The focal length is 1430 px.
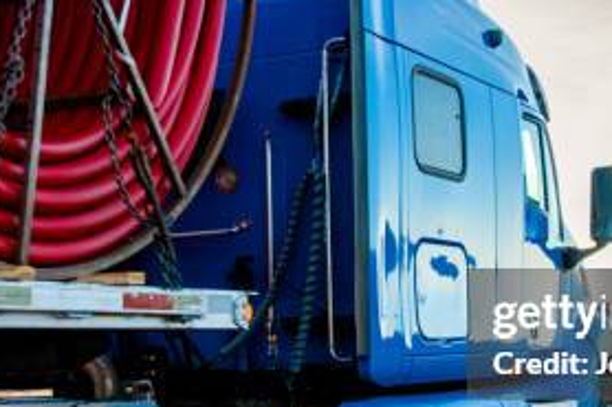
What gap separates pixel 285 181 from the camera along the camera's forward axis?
6735 mm

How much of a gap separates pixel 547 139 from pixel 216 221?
9.28 ft

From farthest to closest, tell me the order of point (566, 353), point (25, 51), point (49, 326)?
point (566, 353) → point (25, 51) → point (49, 326)

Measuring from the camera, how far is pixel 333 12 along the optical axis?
6.75 m

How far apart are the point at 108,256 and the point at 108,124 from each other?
1.59 ft

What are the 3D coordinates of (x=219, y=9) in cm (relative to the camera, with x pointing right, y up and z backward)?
(-36, 80, -592)

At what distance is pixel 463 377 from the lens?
24.0 feet

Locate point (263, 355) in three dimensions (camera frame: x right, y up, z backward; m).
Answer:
(-0.19, -0.69, -6.52)

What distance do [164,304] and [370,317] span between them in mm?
1714

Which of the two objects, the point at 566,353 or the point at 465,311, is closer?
the point at 465,311

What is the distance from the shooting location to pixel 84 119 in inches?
214

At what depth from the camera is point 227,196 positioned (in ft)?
22.6

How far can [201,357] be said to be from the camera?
6522 mm

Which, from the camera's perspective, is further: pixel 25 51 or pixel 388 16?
pixel 388 16

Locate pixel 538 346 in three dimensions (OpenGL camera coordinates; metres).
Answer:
(1.35, -0.83, -8.27)

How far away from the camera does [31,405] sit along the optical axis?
5.24m

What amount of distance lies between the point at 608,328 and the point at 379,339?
3420 millimetres

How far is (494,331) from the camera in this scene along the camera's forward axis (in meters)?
7.68

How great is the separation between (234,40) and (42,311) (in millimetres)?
2843

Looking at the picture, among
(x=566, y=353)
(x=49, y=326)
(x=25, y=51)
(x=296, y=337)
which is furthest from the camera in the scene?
(x=566, y=353)

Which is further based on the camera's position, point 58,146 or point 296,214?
point 296,214

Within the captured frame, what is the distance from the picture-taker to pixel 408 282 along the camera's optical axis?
6.68 m

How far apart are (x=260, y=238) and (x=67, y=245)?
183 centimetres
